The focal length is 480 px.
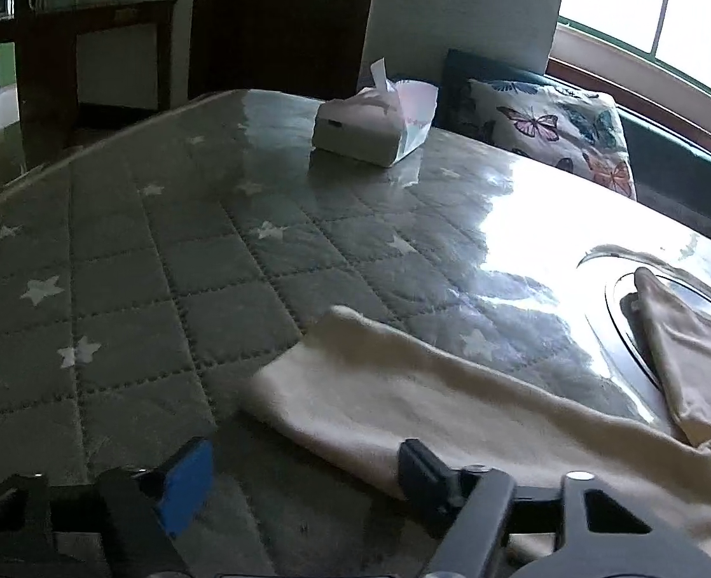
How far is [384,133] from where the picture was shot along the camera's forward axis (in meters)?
0.420

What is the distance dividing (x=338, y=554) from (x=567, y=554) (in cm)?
10.1

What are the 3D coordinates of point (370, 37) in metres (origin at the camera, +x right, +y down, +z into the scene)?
(0.087, -1.089, 1.848)

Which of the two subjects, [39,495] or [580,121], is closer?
[39,495]

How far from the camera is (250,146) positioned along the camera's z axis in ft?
1.423

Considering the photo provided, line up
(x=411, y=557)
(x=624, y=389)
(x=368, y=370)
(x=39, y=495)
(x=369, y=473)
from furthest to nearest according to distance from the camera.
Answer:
(x=624, y=389)
(x=368, y=370)
(x=369, y=473)
(x=411, y=557)
(x=39, y=495)

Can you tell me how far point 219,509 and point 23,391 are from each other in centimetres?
10.4

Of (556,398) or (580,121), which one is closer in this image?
(556,398)

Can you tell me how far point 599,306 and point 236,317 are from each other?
259 millimetres

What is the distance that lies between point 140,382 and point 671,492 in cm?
25.4

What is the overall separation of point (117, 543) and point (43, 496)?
0.98 inches

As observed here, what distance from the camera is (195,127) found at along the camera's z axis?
0.464m

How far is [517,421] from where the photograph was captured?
203mm

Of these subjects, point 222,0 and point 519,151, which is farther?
point 222,0

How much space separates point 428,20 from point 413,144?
63.91 inches

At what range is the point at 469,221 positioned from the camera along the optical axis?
0.380 metres

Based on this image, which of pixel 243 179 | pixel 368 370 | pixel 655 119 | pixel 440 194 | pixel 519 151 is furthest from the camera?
pixel 655 119

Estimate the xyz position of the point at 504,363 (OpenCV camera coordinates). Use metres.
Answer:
(0.080, 0.038, 0.241)

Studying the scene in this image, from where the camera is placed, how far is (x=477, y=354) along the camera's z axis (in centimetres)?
24.2

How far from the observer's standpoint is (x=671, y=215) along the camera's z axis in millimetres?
1670

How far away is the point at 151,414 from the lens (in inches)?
6.78

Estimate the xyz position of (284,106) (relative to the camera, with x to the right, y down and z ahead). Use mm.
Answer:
(-87, -238, 578)

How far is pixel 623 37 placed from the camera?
2.081 m
